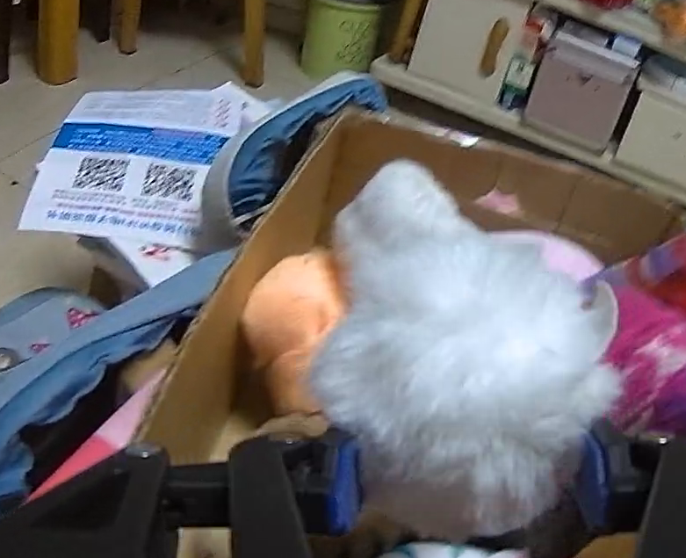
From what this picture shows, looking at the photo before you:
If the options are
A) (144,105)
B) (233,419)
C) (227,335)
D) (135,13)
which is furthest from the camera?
(135,13)

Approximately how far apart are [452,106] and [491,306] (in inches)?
52.79

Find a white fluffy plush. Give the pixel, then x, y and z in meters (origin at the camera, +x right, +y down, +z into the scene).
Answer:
(462,334), at (0.023, 0.011, 0.124)

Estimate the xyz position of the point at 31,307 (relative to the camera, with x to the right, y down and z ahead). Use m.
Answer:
(-0.284, 0.028, 0.545)

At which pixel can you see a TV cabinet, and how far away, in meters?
[655,130], 1.213 meters

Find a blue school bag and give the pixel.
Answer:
[5, 404]

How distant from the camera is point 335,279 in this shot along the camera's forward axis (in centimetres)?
25.2

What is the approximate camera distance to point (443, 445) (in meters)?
0.11

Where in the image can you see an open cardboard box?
[234, 316]

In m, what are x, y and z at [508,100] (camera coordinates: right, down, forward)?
(0.351, -0.388, 1.356)

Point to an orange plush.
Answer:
[291, 316]

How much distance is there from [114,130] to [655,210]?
1.644 feet

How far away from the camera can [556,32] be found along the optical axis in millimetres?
1222

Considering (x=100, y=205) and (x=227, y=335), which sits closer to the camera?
(x=227, y=335)

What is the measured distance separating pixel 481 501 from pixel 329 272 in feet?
0.50

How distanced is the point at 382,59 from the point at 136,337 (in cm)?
130.5

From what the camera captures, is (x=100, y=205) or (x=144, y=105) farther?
(x=144, y=105)

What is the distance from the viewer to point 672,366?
0.17 metres

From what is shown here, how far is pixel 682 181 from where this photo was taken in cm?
124.1

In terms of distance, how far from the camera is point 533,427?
111 mm

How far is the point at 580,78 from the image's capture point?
123.2cm

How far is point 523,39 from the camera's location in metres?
1.27
